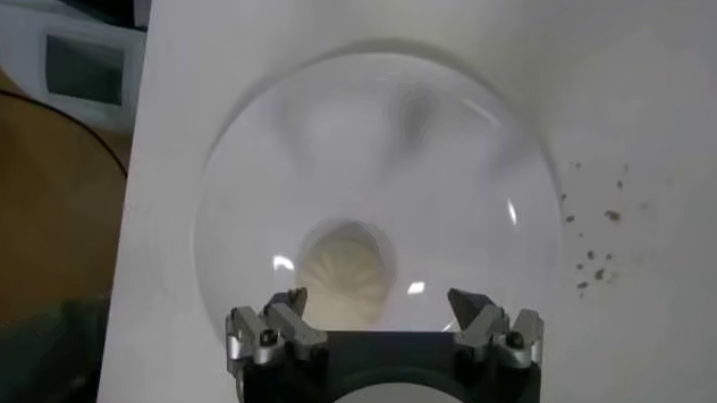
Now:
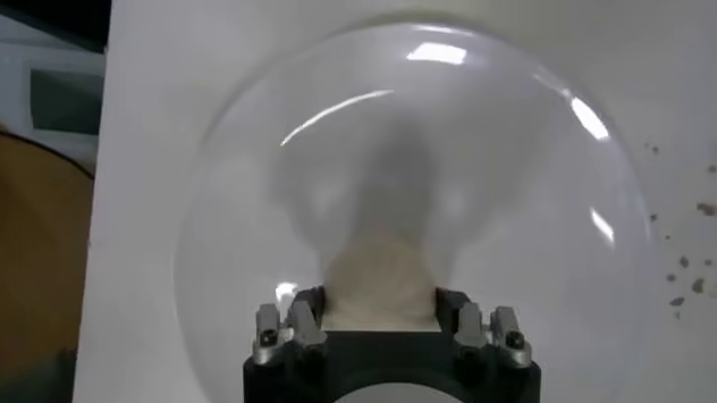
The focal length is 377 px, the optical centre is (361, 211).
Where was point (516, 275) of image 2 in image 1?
[459, 256]
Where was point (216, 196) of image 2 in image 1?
[228, 179]
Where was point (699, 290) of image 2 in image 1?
[600, 277]
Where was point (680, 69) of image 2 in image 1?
[603, 103]
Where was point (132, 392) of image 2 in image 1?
[153, 326]
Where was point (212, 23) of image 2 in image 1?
[231, 36]
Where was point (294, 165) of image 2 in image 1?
[290, 158]
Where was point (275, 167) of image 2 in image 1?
[275, 158]
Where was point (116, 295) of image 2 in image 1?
[143, 250]
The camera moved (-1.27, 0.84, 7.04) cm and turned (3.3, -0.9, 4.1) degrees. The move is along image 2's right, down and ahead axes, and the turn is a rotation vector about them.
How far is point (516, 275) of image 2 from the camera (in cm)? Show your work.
In image 1: (459, 256)
Lens distortion: small
With the camera's turn undone = (459, 256) rotated by (-3.3, 0.9, -4.1) degrees = (470, 271)
Parallax in x = 470 - 516 = -46 px
Pixels from centre = 470 - 361 = 109 px
Depth = (focal length · move right - pixels from centre · move ahead) / parallax = (377 · (-1.27) - 109 · 7.04) / (-46) = (-478.79 - 767.36) / (-46) = -1246.15 / (-46) = 27.1 cm
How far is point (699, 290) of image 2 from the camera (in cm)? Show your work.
In image 1: (600, 277)
Lens distortion: small
With the camera's turn undone = (600, 277) rotated by (-3.3, 0.9, -4.1) degrees = (616, 282)
Parallax in x = 616 - 699 = -83 px
Pixels from centre = 616 - 361 = 255 px
Depth = (focal length · move right - pixels from centre · move ahead) / parallax = (377 · (-1.27) - 255 · 7.04) / (-83) = (-478.79 - 1795.2) / (-83) = -2273.99 / (-83) = 27.4 cm
